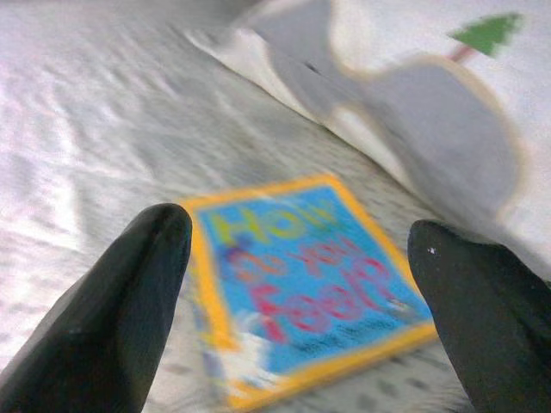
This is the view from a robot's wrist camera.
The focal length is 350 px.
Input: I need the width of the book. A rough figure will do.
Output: 166mm
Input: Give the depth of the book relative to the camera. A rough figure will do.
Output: 255mm
